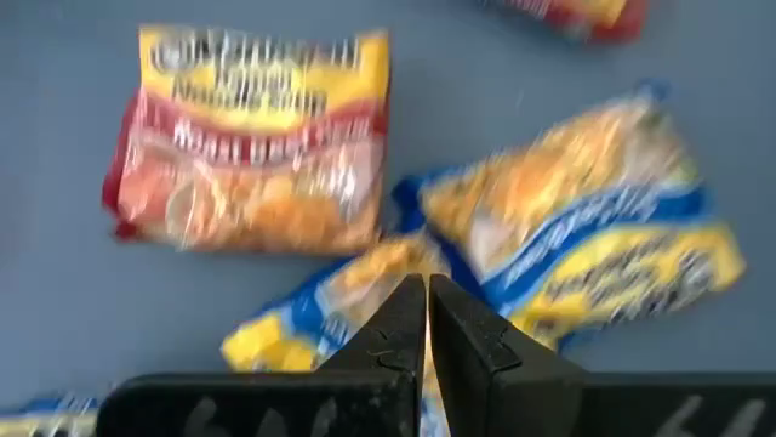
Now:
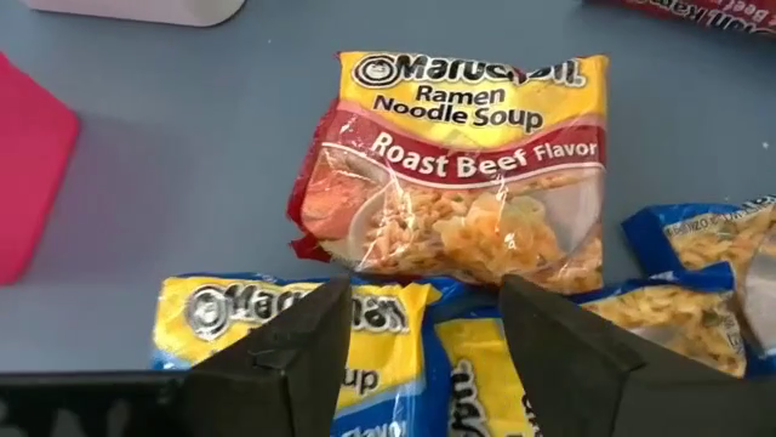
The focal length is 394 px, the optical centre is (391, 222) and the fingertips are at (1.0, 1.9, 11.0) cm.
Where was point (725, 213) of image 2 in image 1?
[458, 177]
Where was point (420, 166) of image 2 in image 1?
[219, 152]
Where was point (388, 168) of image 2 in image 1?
[192, 155]
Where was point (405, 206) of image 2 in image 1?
[211, 191]
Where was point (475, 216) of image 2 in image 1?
[270, 196]
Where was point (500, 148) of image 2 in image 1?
[289, 132]
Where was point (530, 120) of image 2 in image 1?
[315, 104]
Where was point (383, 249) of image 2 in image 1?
[200, 231]
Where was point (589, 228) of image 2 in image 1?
[363, 198]
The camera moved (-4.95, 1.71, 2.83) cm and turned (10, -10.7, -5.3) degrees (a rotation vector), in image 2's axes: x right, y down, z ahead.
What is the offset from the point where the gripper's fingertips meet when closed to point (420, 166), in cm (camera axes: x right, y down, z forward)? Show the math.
In image 1: (219, 152)
Lens distortion: small
Without the rotation = (219, 152) rotated by (-10, 10.7, 5.3) degrees = (307, 212)
Disparity in x = 307 - 420 = -113 px
Pixels from centre = 307 - 391 = -84 px
Depth = (focal length * move right - pixels from centre * move ahead) / disparity = (394 * (-4.95) - (-84) * 2.83) / (-113) = (-1950.3 - (-237.72)) / (-113) = -1712.58 / (-113) = 15.2 cm
Right of the camera = (x - centre x) * depth / focal length = (420 - 391) * 15.2 / 394 = 1.1 cm
Down from the camera = (y - centre y) * depth / focal length = (166 - 222) * 15.2 / 394 = -2.2 cm
Offset = (right, down, depth) - fingertips = (1.1, -2.2, 15.2) - (1.0, 1.9, 11.0) = (0.1, -4.1, 4.2) cm
Between the fingers? no
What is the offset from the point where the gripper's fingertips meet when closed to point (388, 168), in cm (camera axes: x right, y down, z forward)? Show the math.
In image 1: (192, 155)
Lens distortion: small
Without the rotation = (192, 155) rotated by (-10, 10.7, 5.3) degrees = (283, 213)
Disparity in x = 283 - 388 = -105 px
Pixels from centre = 283 - 391 = -108 px
Depth = (focal length * move right - pixels from centre * move ahead) / disparity = (394 * (-4.95) - (-108) * 2.83) / (-105) = (-1950.3 - (-305.64)) / (-105) = -1644.66 / (-105) = 15.7 cm
Right of the camera = (x - centre x) * depth / focal length = (388 - 391) * 15.7 / 394 = -0.1 cm
Down from the camera = (y - centre y) * depth / focal length = (168 - 222) * 15.7 / 394 = -2.2 cm
Offset = (right, down, depth) - fingertips = (-0.1, -2.2, 15.7) - (1.0, 1.9, 11.0) = (-1.1, -4.1, 4.7) cm
Between the fingers? no
